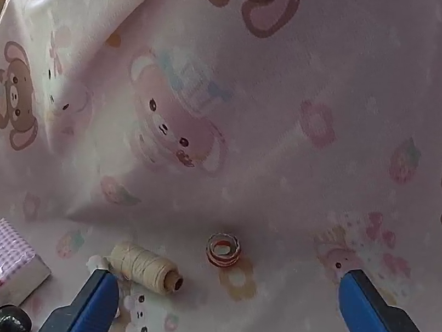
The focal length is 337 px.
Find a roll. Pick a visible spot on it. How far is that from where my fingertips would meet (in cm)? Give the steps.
Where the fingertips would meet: pixel (232, 276), depth ≈ 12.9 cm
Roll: pixel (225, 250), depth ≈ 23.5 cm
Forward = object depth − fingertip depth = 23.5 − 12.9 = 10.6 cm
Right of the fingertips ≈ -0.4 cm
Down from the fingertips ≈ 1.1 cm
Distance = √(forward² + right² + down²) = √(10.6² + (-0.4)² + 1.1²) = 10.7 cm
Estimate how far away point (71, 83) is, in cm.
19.6
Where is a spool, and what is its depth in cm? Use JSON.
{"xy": [145, 267], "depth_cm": 21.1}
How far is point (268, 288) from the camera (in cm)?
21.6
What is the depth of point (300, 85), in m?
0.165
